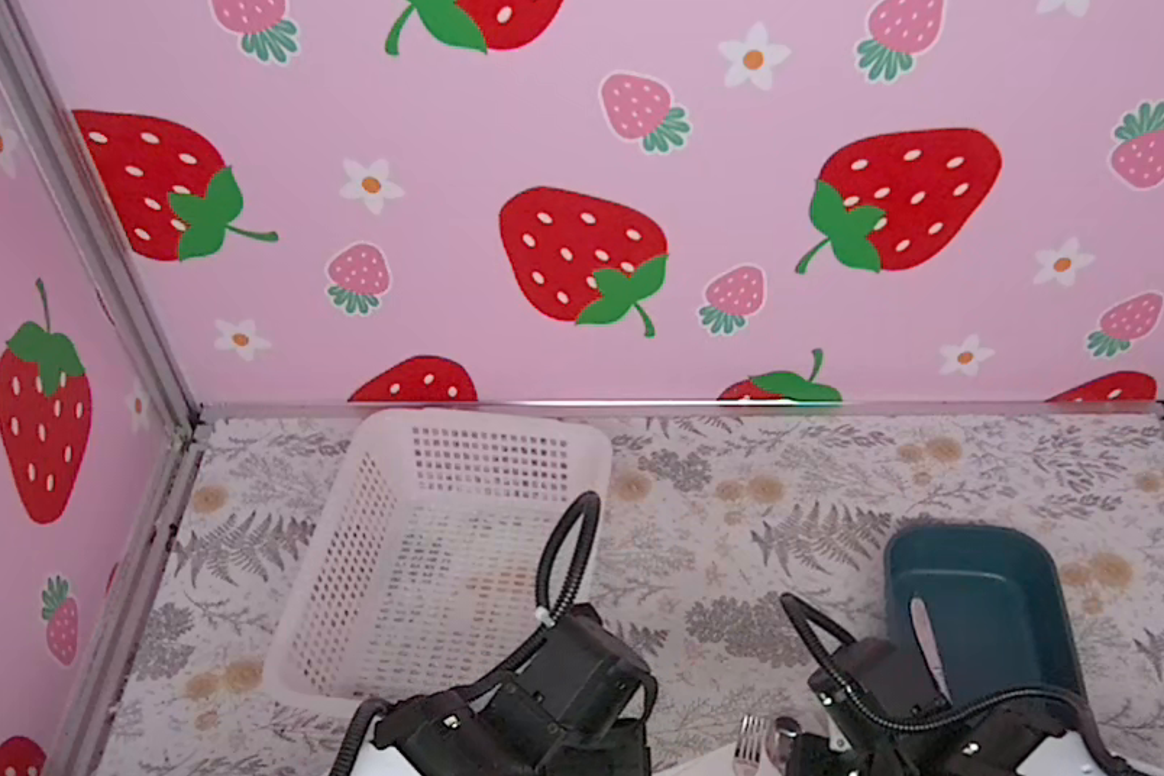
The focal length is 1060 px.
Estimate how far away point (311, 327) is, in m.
1.192
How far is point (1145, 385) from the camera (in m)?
1.277
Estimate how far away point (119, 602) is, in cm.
113.0
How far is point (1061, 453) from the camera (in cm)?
120.9
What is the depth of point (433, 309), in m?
1.184
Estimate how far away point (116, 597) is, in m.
1.134
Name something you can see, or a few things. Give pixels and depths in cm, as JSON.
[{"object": "aluminium corner frame post", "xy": [170, 335], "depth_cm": 119.4}]
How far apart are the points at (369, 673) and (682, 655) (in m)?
0.303
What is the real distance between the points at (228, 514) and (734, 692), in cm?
58.0
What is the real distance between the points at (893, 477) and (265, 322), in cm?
72.5
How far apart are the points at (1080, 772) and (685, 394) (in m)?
0.769
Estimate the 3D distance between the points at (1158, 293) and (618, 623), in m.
0.701
